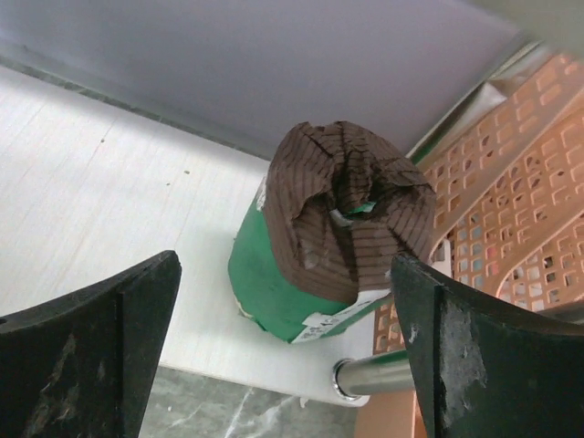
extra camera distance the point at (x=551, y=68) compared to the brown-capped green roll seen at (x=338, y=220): 7.0 cm
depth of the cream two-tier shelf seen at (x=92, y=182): 28.5 cm
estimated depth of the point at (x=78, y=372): 7.8 cm
